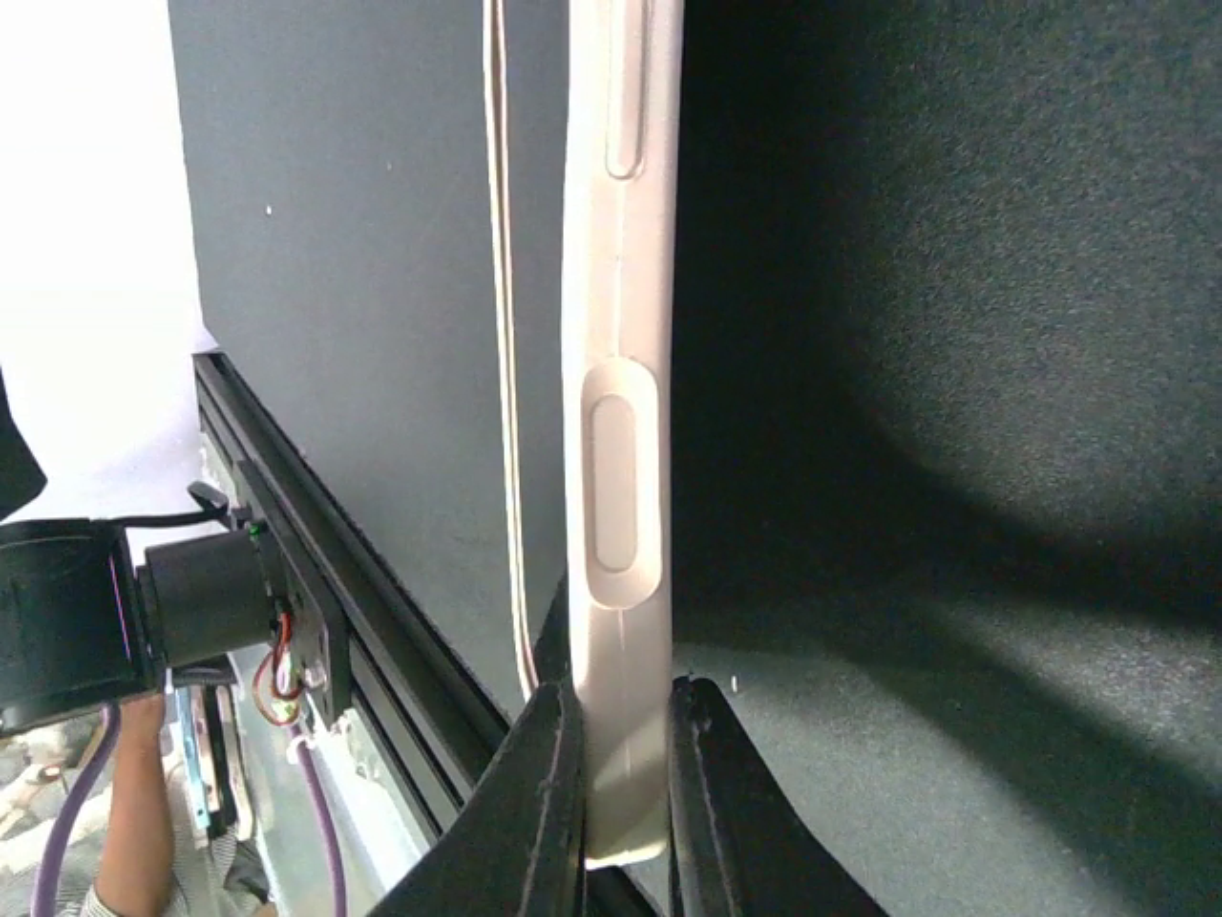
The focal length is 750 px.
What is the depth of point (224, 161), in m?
0.410
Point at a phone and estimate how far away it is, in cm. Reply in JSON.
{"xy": [625, 42], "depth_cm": 7.4}
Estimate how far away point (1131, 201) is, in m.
0.068
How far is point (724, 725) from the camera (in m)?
0.077
